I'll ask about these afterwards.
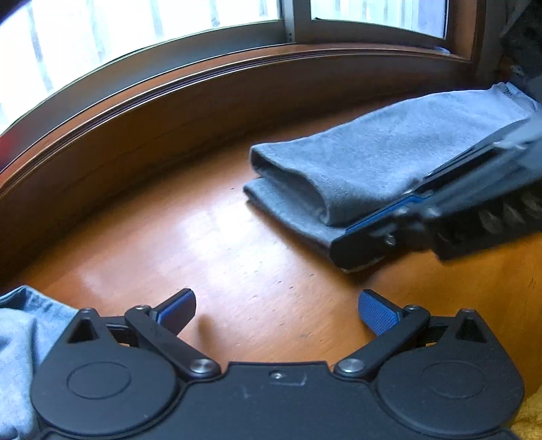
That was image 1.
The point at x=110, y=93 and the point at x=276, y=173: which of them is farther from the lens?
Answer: the point at x=110, y=93
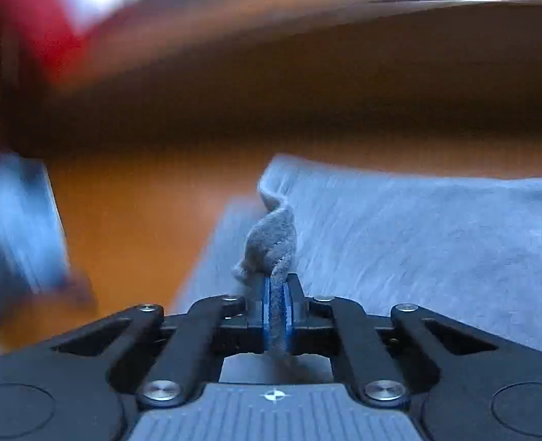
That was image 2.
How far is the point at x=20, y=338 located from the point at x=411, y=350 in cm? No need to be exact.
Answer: 29 centimeters
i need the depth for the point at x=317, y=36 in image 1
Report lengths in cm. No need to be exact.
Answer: 34 centimeters
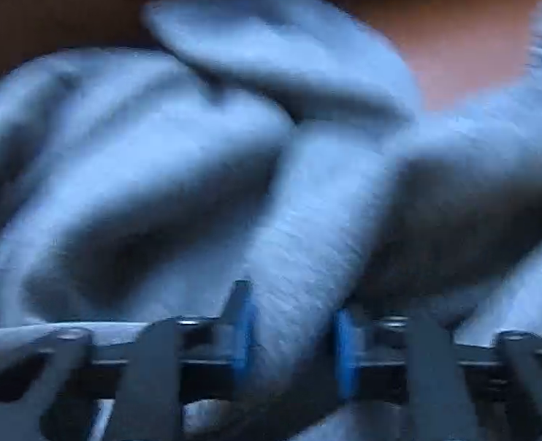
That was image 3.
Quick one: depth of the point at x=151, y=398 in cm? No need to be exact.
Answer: 7 centimeters
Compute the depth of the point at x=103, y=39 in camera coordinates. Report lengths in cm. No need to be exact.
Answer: 31 centimeters
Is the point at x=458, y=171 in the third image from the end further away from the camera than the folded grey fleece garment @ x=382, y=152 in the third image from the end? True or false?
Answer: false
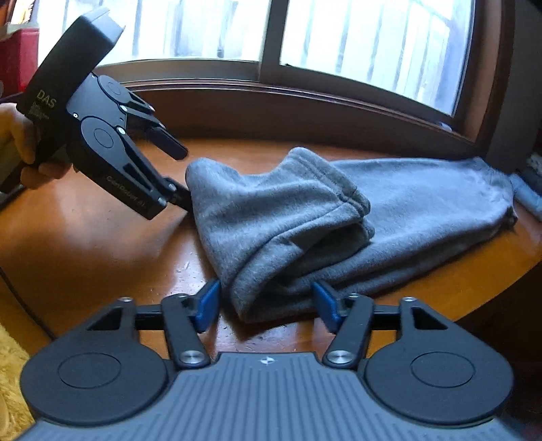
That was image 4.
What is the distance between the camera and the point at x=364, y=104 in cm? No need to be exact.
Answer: 50 centimeters
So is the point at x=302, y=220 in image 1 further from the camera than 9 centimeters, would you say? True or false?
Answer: true
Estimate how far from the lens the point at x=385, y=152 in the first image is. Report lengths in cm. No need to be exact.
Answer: 21 centimeters
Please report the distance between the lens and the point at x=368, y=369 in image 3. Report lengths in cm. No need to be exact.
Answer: 10 centimeters
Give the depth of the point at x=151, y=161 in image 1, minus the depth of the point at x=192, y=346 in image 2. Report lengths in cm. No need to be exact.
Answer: 16 centimeters
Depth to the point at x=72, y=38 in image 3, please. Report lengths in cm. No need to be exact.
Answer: 30 centimeters
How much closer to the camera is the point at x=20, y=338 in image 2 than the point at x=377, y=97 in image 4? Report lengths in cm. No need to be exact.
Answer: 34 centimeters
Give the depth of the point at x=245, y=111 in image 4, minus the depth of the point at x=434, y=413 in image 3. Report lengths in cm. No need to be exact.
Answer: 36 centimeters
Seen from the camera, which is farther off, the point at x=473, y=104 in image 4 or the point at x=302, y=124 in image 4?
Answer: the point at x=473, y=104 in image 4
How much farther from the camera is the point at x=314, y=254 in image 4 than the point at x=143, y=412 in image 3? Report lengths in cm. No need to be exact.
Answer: 8 centimeters
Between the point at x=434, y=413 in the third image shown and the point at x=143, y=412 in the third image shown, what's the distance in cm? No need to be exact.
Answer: 4 centimeters
